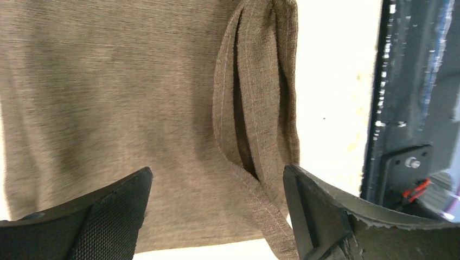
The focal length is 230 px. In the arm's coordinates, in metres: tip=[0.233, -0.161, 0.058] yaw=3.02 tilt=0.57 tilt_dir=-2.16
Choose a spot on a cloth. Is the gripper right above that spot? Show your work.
Cloth: pixel (133, 93)
Spot straight below the gripper: (209, 147)
Gap right in the picture: about -0.051 m
Gap up in the picture: about 0.045 m
Picture right, in the arm's axes = (cos(yaw), sin(yaw)) = (cos(3.02), sin(3.02)) = (-0.993, 0.121)
Picture up, in the arm's axes = (-sin(yaw), cos(yaw)) = (-0.121, -0.993)
Move = gap right * picture right + gap up * picture up = -0.051 * (-0.993, 0.121) + 0.045 * (-0.121, -0.993) = (0.045, -0.051) m
Target = tip + move = (0.233, -0.161) + (0.045, -0.051) = (0.278, -0.212) m
Length of the move = sqrt(0.045^2 + (-0.051)^2) = 0.068 m
Lined up (within 0.02 m)? 0.068 >= 0.02, so no
